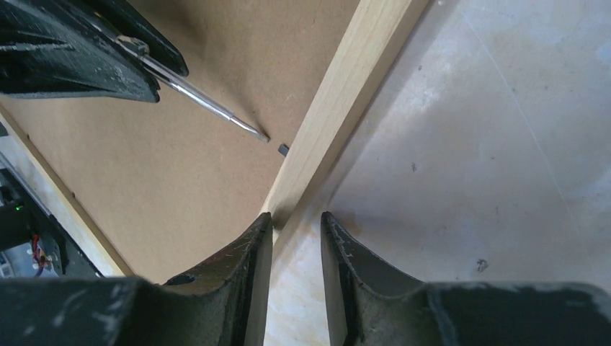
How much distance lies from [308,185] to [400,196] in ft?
0.127

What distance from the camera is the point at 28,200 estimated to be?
449 mm

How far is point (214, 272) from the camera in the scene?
7.8 centimetres

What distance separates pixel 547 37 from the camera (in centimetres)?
8.6

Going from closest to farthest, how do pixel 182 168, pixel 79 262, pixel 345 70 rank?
pixel 345 70 → pixel 182 168 → pixel 79 262

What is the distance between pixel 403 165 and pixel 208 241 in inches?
5.48

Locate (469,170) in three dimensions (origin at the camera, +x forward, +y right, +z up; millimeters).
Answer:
(108, 57, 2)

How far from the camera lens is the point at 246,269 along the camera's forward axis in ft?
0.270

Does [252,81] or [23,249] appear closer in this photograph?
[252,81]

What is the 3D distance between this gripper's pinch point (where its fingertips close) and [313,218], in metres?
0.009

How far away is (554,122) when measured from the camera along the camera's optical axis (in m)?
0.091

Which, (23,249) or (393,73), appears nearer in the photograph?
(393,73)

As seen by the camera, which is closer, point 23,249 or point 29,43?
point 29,43

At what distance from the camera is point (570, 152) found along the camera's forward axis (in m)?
0.091

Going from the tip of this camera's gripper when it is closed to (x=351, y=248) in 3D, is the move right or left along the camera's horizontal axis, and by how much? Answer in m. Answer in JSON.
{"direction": "right", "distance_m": 0.018}

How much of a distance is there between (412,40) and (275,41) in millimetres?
55

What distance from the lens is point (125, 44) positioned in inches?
4.99

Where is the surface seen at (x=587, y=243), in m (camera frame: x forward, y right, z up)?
(0.095, 0.087, -0.021)

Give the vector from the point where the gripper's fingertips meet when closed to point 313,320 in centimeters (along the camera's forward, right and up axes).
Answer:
(3.0, 0.8, -6.3)

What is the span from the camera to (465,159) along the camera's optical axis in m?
0.108

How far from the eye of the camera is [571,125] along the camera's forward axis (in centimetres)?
8.9

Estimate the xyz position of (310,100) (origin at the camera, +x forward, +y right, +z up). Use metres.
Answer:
(0.127, 0.002, 0.030)

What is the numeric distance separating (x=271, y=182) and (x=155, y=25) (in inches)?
4.34

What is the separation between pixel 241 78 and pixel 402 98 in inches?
2.95

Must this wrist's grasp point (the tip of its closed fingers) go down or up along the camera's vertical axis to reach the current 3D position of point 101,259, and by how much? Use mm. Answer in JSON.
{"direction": "down", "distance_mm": 79}

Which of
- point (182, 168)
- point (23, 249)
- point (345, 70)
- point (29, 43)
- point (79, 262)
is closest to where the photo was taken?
point (345, 70)
